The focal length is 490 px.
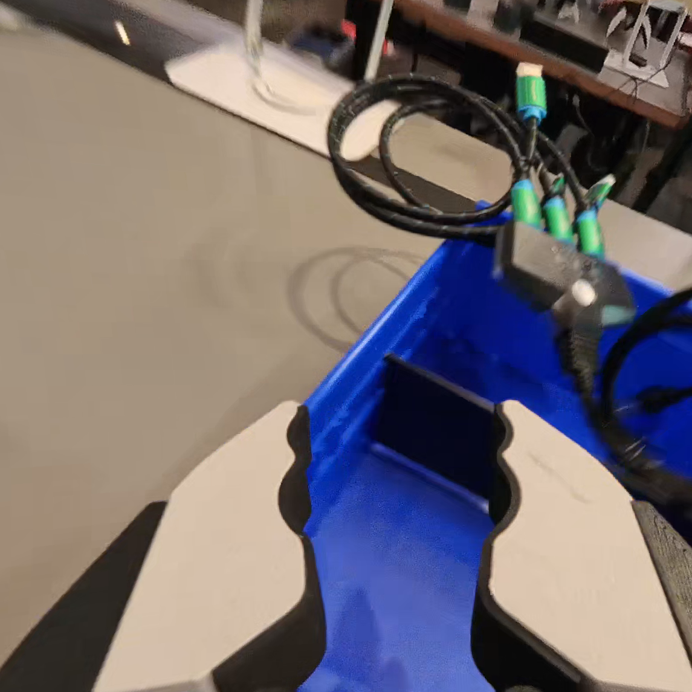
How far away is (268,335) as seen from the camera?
0.36m

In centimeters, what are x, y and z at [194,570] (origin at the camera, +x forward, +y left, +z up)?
(7.5, 2.4, -3.6)

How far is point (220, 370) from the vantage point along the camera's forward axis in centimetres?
33.4

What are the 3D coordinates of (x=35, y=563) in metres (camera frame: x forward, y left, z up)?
(0.235, 0.145, -0.106)

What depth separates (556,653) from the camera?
5.5cm

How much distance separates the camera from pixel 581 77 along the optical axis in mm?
1467

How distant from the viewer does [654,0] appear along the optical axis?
1.49 metres

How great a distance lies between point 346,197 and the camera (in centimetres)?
50.5

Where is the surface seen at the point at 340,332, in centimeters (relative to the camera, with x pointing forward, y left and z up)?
(37.6, 0.0, 0.5)

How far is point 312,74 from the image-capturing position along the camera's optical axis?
2.176 ft

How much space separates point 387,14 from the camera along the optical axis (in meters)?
0.58

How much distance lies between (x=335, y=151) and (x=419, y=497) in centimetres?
20.4

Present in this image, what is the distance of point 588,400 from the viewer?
23.9 centimetres

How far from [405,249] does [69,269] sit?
0.853ft

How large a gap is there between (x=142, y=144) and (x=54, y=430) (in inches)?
12.24
